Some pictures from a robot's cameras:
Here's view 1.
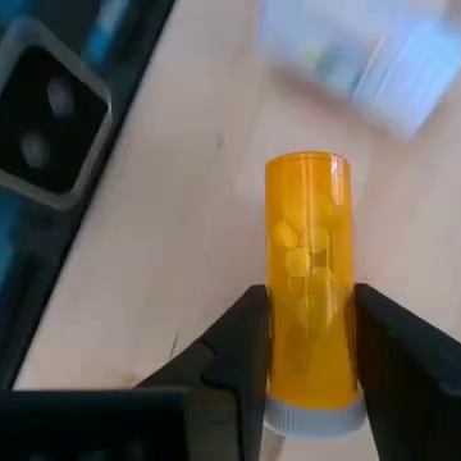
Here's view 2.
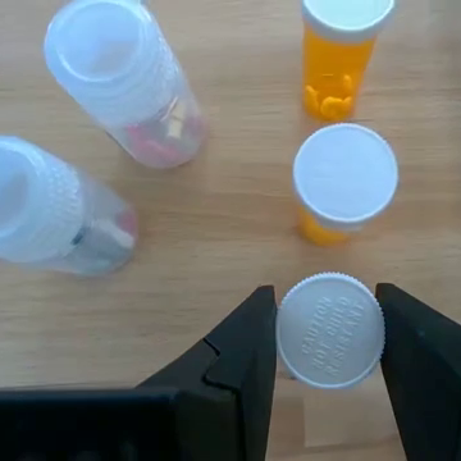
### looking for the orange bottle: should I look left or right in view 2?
Right

